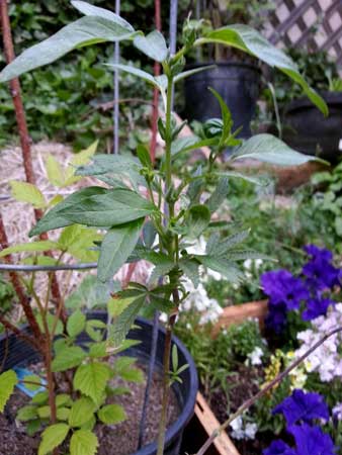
What is the longest dimension of the purple flower at [303, 407]? Report lengths in centimeters. Round it. Spell it out. Answer: Seven centimetres.
So how far away from us is the purple flower at [303, 407] in this picture? Report lengths in centimeters. Round it. Spell it out. Answer: Eighty-four centimetres.
